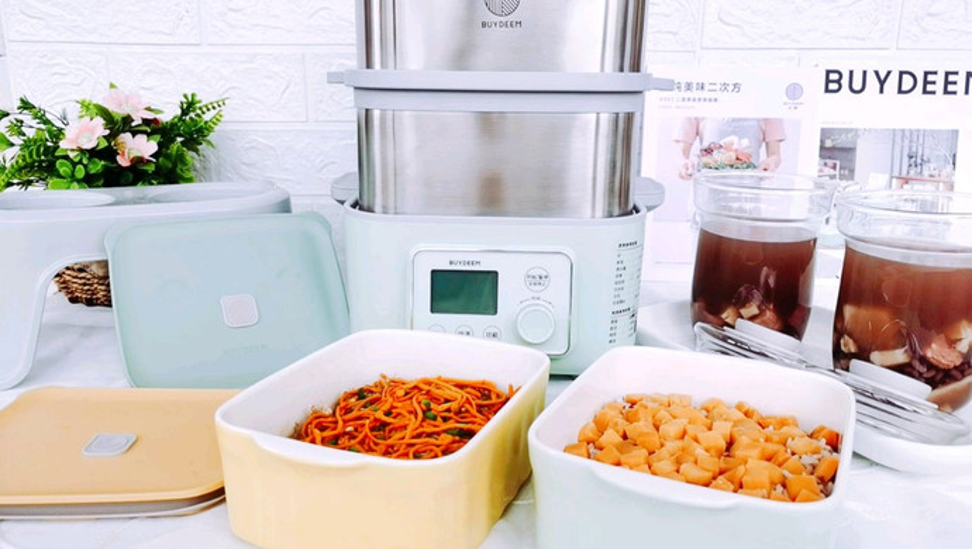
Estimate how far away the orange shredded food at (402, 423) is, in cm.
52.5
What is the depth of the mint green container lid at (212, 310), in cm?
70.6
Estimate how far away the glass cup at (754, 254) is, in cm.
69.7
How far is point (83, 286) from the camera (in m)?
0.896
